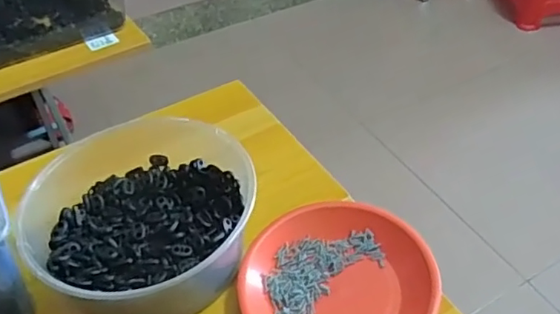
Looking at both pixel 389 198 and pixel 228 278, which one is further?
pixel 389 198

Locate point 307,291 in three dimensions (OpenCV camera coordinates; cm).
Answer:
(2.9, 13.7, 56.6)

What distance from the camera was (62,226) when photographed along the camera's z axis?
23.19 inches

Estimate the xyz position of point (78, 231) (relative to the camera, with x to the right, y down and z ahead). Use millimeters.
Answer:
(-210, 78, 597)

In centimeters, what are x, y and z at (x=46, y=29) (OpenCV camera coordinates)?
(-42.6, -23.5, 102.5)

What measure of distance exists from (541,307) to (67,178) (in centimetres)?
97.4

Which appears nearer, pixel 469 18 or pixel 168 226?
pixel 168 226

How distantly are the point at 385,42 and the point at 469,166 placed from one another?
677 millimetres

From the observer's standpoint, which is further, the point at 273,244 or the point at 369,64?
the point at 369,64

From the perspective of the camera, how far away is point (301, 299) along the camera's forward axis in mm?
559

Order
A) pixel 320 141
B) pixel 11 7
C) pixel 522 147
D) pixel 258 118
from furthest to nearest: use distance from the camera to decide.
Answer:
pixel 320 141
pixel 522 147
pixel 11 7
pixel 258 118

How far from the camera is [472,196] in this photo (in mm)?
1638

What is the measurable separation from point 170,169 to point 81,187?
9.8 centimetres

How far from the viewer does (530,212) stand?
1.50m

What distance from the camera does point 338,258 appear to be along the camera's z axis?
0.59m

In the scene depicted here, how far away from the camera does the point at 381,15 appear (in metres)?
2.09

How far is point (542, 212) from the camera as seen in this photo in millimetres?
1473

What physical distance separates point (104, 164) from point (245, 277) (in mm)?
215

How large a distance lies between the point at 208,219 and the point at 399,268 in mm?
207

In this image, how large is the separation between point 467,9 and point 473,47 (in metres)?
0.14

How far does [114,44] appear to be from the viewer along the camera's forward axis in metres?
0.98

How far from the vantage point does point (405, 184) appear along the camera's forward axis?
1.47m

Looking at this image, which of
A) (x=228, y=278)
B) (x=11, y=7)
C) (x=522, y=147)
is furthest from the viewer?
(x=522, y=147)
